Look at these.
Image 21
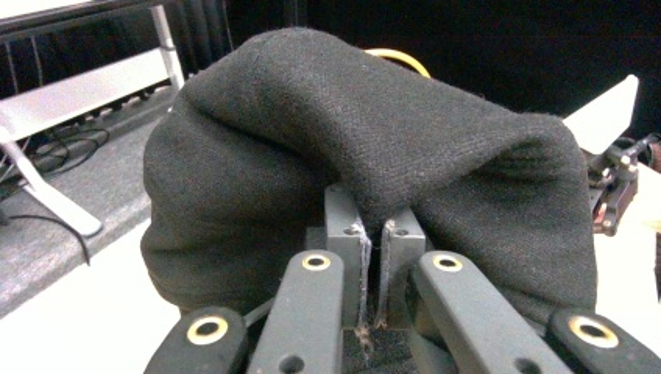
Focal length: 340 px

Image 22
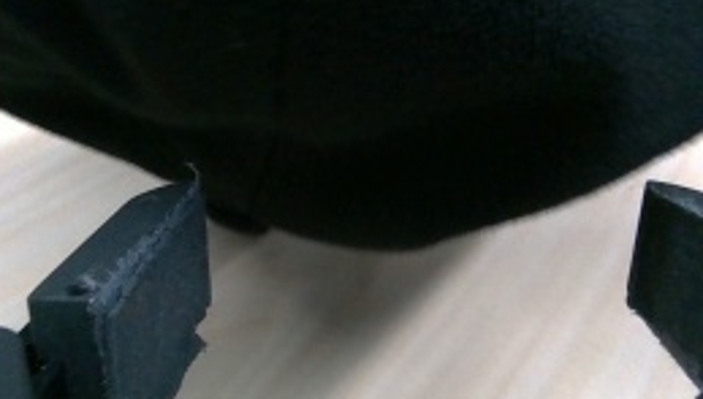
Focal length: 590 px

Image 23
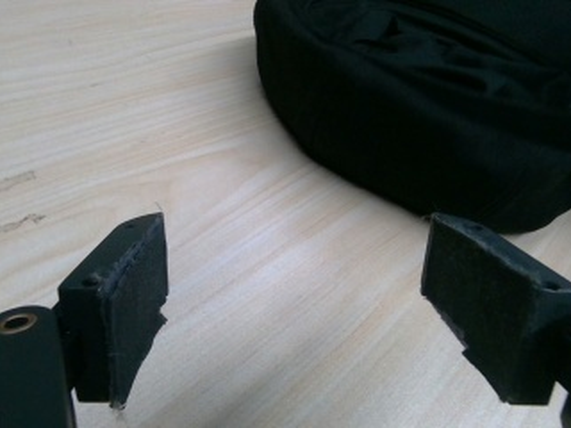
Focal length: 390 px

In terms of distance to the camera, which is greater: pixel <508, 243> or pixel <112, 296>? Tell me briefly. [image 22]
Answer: Looks like pixel <508, 243>.
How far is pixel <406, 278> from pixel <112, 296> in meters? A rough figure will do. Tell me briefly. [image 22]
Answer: My estimate is 0.20 m.
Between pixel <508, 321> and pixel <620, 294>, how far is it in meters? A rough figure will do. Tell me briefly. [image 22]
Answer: Just about 0.06 m.
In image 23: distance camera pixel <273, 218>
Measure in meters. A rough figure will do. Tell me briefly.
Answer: Maybe 0.19 m.
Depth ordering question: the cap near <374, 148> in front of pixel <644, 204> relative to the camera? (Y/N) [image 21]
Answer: Y.
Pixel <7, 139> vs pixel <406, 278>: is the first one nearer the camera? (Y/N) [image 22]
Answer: N.
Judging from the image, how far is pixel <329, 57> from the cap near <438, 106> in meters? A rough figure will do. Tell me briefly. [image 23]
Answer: Roughly 0.06 m in a straight line.
